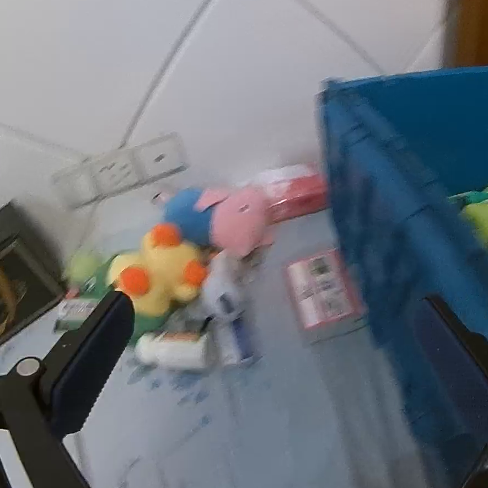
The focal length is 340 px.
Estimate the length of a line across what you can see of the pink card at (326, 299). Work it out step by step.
True size ≈ 11.9 cm
Opposite edges: (311, 256), (338, 333)
Apparent size = sqrt((338 - 311)^2 + (333 - 256)^2) = 82 px
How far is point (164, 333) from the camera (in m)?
0.474
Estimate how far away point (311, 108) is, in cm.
63.8
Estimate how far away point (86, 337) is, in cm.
7.8
